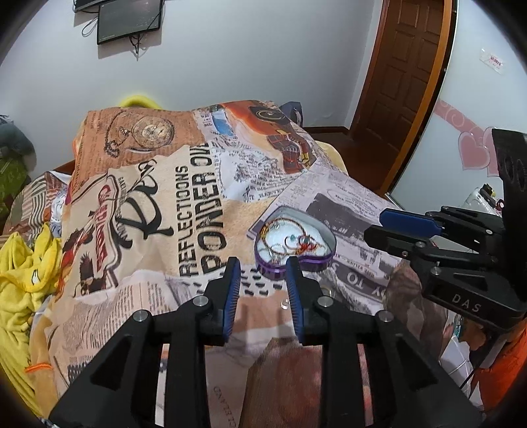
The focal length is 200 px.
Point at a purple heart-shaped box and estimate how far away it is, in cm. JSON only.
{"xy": [324, 261], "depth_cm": 22.9}
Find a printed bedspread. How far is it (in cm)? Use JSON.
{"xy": [164, 204], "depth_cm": 28.7}
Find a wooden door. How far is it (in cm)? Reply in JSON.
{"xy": [405, 72], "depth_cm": 115.0}
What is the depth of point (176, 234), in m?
0.260
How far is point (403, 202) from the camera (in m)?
1.124
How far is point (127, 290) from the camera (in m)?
0.161
